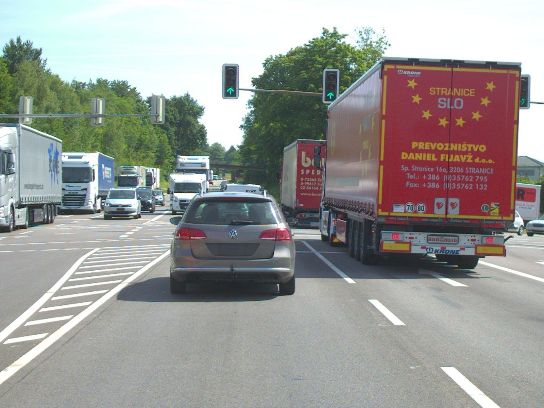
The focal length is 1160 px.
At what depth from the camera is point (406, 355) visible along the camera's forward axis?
10686mm

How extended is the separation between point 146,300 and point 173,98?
40721mm

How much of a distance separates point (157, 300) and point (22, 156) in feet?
88.9

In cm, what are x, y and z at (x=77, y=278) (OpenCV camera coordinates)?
(-333, 126, 1992)

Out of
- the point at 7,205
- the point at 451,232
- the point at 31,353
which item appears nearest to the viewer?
the point at 31,353

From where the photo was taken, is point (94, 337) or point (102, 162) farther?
point (102, 162)

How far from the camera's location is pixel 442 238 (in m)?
21.4

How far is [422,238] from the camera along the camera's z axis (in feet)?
70.1

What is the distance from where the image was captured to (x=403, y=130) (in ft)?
69.0

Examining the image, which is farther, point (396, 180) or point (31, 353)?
point (396, 180)

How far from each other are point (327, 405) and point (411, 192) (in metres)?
13.1

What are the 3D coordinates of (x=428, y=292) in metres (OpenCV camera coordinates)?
(2.36, 1.32, 17.61)

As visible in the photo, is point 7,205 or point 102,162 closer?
point 7,205

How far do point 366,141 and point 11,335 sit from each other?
14.9 metres

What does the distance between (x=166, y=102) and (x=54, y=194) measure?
316 inches

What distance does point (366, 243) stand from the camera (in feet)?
84.5

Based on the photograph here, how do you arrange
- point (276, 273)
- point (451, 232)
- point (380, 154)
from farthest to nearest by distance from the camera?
point (451, 232) > point (380, 154) > point (276, 273)

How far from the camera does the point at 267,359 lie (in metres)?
10.4

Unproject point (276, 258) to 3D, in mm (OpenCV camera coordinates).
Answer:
(63, 713, 15345)

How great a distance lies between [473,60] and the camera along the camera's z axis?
21.0 m

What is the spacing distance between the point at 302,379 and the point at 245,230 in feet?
19.9

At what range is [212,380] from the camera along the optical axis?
9231 mm

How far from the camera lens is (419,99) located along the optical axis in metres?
21.0
